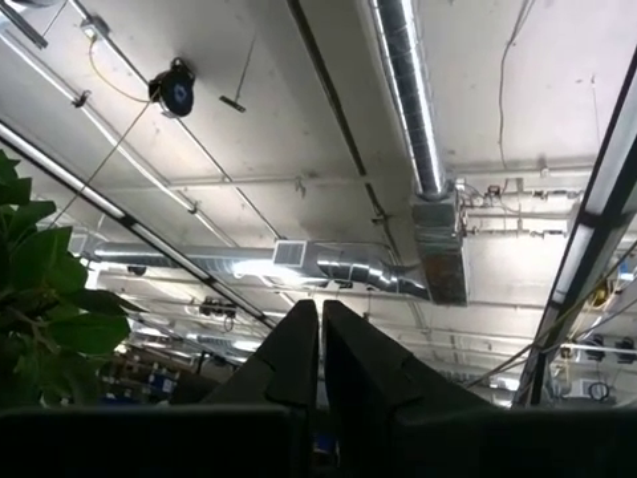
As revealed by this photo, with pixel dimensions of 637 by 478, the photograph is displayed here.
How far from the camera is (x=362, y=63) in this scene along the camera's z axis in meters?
2.286

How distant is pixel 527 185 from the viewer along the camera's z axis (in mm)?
2864

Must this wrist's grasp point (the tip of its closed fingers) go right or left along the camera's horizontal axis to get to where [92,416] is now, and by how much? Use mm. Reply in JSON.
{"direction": "left", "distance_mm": 19}

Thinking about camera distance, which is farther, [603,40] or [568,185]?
[568,185]

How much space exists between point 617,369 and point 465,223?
296.1 cm

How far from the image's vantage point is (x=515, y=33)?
1999 millimetres

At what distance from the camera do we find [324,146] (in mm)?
2918

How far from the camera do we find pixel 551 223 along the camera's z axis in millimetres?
3140

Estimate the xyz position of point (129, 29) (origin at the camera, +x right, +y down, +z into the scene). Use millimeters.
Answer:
(-1076, -1188, 2352)

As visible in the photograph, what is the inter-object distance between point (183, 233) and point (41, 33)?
230.2 cm

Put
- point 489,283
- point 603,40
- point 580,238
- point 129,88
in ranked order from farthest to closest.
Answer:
point 489,283 > point 129,88 > point 580,238 > point 603,40

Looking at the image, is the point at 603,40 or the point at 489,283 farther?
the point at 489,283

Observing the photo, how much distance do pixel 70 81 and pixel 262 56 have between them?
143.3cm

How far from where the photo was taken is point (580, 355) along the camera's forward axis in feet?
15.412

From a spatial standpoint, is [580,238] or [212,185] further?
[212,185]

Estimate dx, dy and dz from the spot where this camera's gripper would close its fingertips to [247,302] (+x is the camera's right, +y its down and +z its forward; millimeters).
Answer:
(-894, 764, 5183)

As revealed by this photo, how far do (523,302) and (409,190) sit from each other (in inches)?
73.35

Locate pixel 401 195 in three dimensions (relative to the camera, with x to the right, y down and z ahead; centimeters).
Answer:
(60.3, -31.8, 325.3)

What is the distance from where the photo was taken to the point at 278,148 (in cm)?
302.3

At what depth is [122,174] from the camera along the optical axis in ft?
11.865

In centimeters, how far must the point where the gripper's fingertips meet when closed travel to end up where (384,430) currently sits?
5.0

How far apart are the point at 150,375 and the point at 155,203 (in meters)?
2.712

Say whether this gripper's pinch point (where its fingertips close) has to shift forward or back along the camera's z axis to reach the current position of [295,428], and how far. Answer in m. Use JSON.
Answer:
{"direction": "back", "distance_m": 0.074}

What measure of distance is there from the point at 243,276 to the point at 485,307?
2.503 m

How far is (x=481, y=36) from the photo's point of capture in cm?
203.6

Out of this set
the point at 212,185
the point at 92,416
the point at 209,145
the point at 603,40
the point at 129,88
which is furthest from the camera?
the point at 212,185

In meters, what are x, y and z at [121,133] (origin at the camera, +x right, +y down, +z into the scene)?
(-1.507, -0.806, 3.161)
